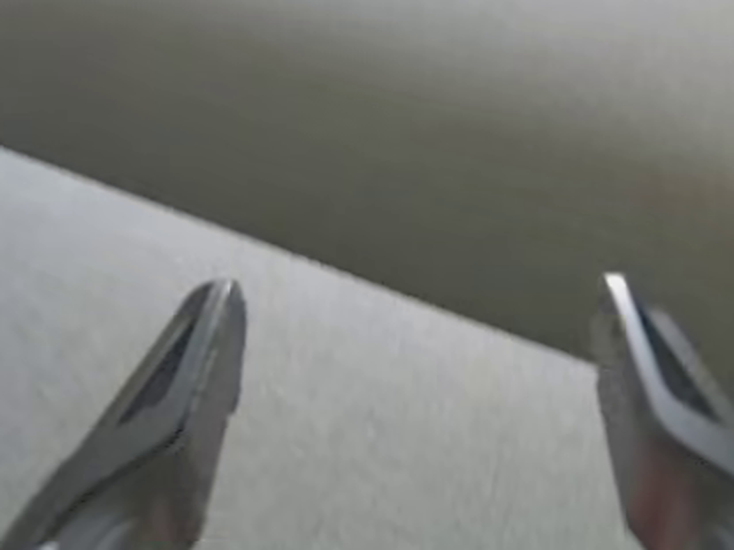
does the camera sit more than 33 centimetres from the spot at pixel (342, 384)
1: No
2: Yes
1
The spot at pixel (460, 76) is less than 20 centimetres from camera, true?
1: Yes
2: No
2
Which one is more distant from the lens: the spot at pixel (322, 490) or the spot at pixel (625, 53)?
1: the spot at pixel (322, 490)
2: the spot at pixel (625, 53)
2
How far is the spot at pixel (625, 53) located from the spot at pixel (368, 494)?
1: 64.1 centimetres
2: 129.7 centimetres
3: 31.7 centimetres
3
